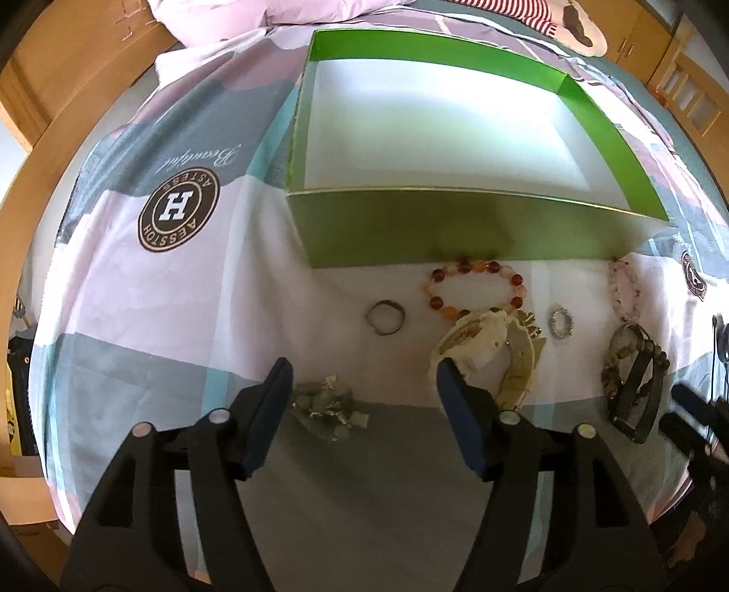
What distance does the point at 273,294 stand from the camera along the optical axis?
158 mm

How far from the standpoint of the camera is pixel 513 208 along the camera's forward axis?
112mm

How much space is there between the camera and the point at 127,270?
0.526ft

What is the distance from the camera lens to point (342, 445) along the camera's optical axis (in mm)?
134

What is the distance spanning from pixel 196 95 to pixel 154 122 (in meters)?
0.05

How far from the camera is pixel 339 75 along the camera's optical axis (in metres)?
0.21

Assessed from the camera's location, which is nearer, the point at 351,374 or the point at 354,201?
the point at 354,201

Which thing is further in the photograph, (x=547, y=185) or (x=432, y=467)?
(x=547, y=185)

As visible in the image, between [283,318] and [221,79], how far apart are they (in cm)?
28.5

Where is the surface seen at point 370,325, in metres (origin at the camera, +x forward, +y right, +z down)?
(0.155, 0.003, 0.016)

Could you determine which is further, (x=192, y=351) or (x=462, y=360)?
(x=192, y=351)

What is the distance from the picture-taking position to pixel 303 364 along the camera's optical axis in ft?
0.48

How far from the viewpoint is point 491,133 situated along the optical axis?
0.21m

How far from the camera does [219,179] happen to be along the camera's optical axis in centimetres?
18.6

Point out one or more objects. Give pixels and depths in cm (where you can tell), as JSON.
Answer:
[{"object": "dark watch", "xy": [634, 378]}, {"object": "patterned bedspread", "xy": [179, 297], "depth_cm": 15.6}, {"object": "pink bead bracelet", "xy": [624, 287]}, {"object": "open green box", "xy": [433, 227], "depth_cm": 12.7}, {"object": "amber bead bracelet", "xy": [475, 289]}, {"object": "cream watch", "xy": [482, 352], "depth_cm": 11.1}]

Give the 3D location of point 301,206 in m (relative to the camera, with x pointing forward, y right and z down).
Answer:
(0.106, -0.025, -0.035)

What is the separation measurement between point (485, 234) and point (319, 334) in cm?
10.3

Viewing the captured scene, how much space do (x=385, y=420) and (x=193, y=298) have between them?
0.446 ft
